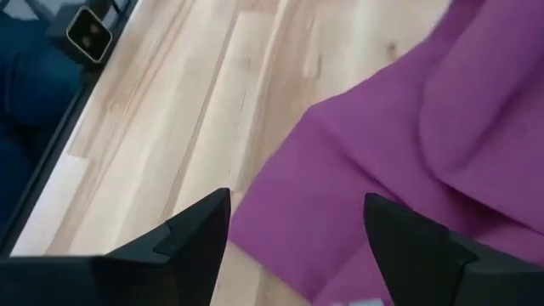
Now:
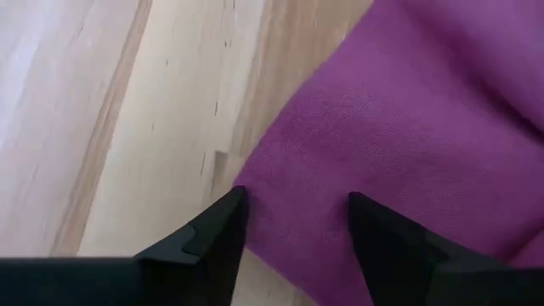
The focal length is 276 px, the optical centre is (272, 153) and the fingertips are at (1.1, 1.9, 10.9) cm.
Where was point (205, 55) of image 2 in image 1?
[225, 148]
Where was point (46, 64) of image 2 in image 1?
[155, 155]
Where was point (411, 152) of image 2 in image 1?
[313, 193]
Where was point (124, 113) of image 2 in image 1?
[186, 177]
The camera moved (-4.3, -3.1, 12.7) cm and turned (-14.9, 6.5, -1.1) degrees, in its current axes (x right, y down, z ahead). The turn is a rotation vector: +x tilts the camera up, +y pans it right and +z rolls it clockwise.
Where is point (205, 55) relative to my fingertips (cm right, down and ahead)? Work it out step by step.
Same point in image 1: (225, 148)
Lens distortion: small
Without the rotation = (225, 148) rotated by (14.9, -6.5, 1.1) degrees = (190, 72)
Shift in y = 72 - 55 = 17 px
Pixels from centre = 72 - 153 = -81 px
Depth = (focal length * move down - pixels from centre * move ahead) / shift = (276 * (-3.1) - (-81) * 12.7) / 17 = (-855.6 - (-1028.7)) / 17 = 173.1 / 17 = 10.2 cm
Right of the camera = (x - centre x) * depth / focal length = (205 - 272) * 10.2 / 276 = -2.5 cm
Down from the camera = (y - centre y) * depth / focal length = (55 - 153) * 10.2 / 276 = -3.6 cm
From the fingertips = (right, down, depth) - fingertips = (-2.5, -3.6, 10.2) - (1.1, 1.9, 10.9) = (-3.6, -5.5, -0.7) cm
Is that point where the fingertips would close? no
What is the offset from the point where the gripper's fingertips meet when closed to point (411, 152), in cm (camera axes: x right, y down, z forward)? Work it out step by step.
Same point in image 1: (313, 193)
Lens distortion: small
Without the rotation = (313, 193) rotated by (14.9, -6.5, 1.1) degrees = (281, 121)
Shift in x = 281 - 411 = -130 px
Pixels from centre = 281 - 272 = 9 px
Depth = (focal length * move right - pixels from centre * move ahead) / shift = (276 * (-4.3) - 9 * 12.7) / (-130) = (-1186.8 - 114.3) / (-130) = -1301.1 / (-130) = 10.0 cm
Right of the camera = (x - centre x) * depth / focal length = (411 - 272) * 10.0 / 276 = 5.0 cm
Down from the camera = (y - centre y) * depth / focal length = (152 - 153) * 10.0 / 276 = 0.0 cm
From the fingertips = (right, down, depth) - fingertips = (5.0, 0.0, 10.0) - (1.1, 1.9, 10.9) = (3.9, -1.9, -0.9) cm
Is that point where the fingertips would close? no
